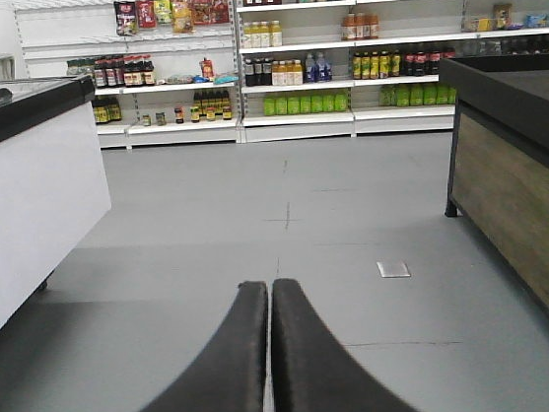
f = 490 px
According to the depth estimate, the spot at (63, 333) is 5.7 ft from the camera.
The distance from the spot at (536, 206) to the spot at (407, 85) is 8.6 ft.
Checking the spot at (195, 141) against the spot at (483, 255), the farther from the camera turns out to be the spot at (195, 141).
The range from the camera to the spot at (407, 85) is 13.0 ft.
